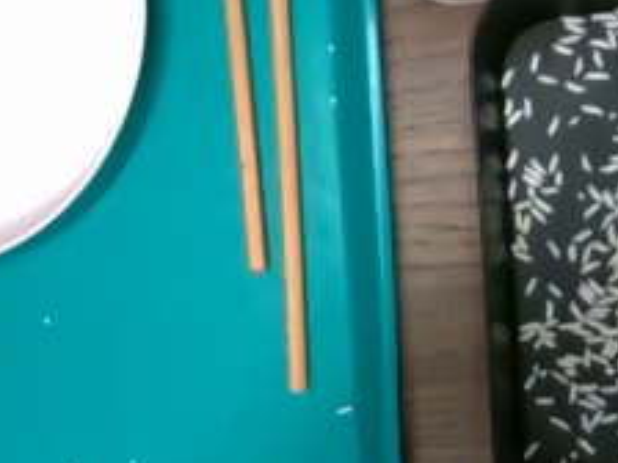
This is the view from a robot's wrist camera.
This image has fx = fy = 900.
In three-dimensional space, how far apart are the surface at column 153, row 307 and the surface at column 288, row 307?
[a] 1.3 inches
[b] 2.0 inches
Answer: b
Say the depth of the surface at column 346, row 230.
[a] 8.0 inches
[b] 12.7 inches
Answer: b
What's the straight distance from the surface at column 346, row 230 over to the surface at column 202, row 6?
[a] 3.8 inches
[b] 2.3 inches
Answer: a
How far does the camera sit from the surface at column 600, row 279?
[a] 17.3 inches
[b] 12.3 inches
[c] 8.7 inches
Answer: b
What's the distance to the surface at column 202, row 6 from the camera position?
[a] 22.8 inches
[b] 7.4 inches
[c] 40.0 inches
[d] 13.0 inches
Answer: d
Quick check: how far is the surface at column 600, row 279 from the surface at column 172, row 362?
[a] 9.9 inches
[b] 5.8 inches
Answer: b
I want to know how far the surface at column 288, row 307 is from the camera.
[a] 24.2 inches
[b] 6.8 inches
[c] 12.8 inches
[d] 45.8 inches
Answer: c
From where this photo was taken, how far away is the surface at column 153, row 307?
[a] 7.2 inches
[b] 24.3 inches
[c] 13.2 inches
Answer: c
